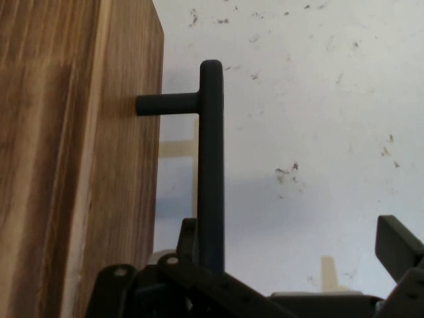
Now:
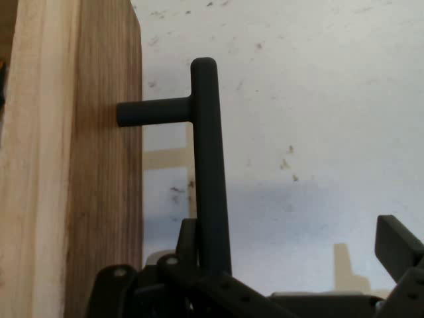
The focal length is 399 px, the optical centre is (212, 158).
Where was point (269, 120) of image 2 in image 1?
[369, 111]
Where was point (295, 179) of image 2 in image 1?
[396, 166]
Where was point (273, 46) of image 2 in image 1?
[370, 44]
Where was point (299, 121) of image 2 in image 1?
[398, 113]
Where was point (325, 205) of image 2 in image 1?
out of view
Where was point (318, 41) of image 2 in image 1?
[414, 41]
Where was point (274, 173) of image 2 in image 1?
[375, 160]
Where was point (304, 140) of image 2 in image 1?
[404, 130]
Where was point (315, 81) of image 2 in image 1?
[412, 77]
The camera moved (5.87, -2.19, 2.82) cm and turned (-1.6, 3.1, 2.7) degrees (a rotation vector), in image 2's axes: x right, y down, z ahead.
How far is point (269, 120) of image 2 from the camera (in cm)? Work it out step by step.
In image 1: (369, 111)
Lens distortion: small
Corrected for the turn = (369, 111) rotated by (1.6, -3.1, -2.7) degrees = (343, 94)
Disparity in x = 343 - 269 = 74 px
Pixels from centre = 343 - 212 = 131 px
Depth = (focal length * move right - pixels from centre * move ahead) / disparity = (399 * 5.87 - 131 * 2.82) / 74 = (2342.13 - 369.42) / 74 = 1972.71 / 74 = 26.7 cm
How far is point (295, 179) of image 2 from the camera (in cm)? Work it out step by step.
In image 1: (396, 166)
Lens distortion: small
Corrected for the turn = (396, 166) rotated by (1.6, -3.1, -2.7) degrees = (370, 147)
Disparity in x = 370 - 295 = 75 px
Pixels from centre = 370 - 212 = 158 px
Depth = (focal length * move right - pixels from centre * move ahead) / disparity = (399 * 5.87 - 158 * 2.82) / 75 = (2342.13 - 445.56) / 75 = 1896.57 / 75 = 25.3 cm
